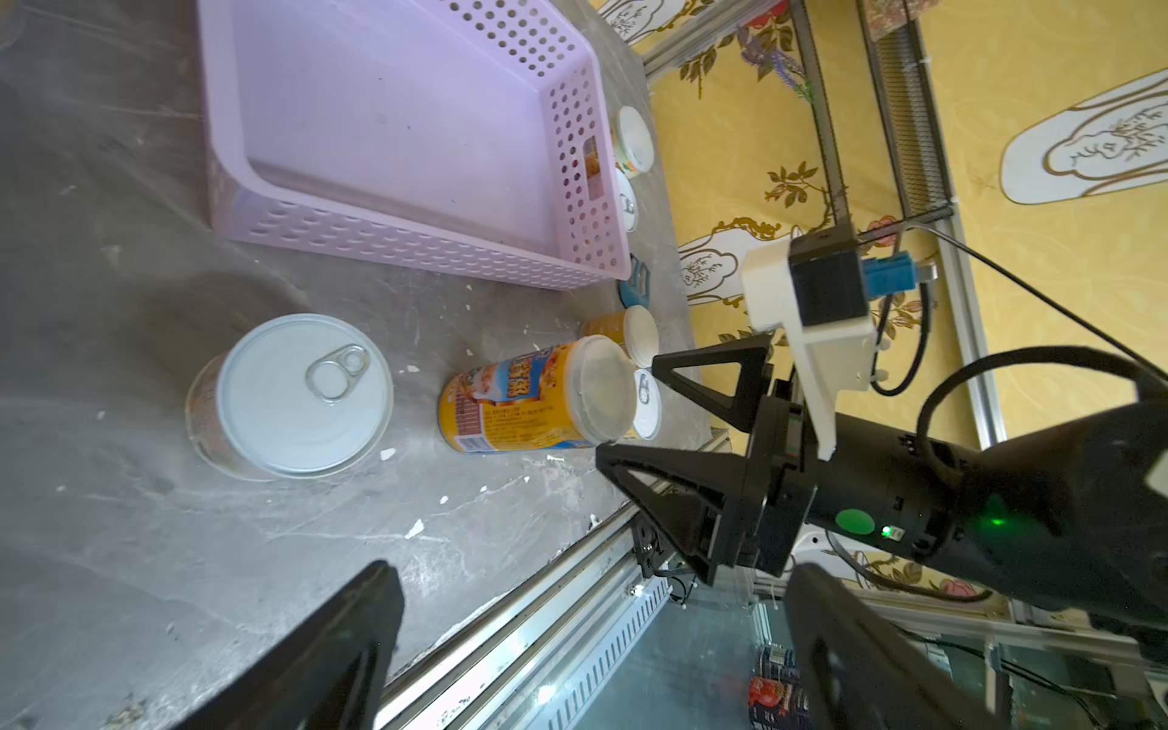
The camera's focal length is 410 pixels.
(1) Can you estimate how wide the small can @ (549, 399) actually is?
Solution: roughly 6.0 cm
(2) Looking at this photo, what's the depth of the basket?
Solution: roughly 33.8 cm
(3) What's the range from the camera to the small can @ (549, 399)?
Solution: roughly 25.2 cm
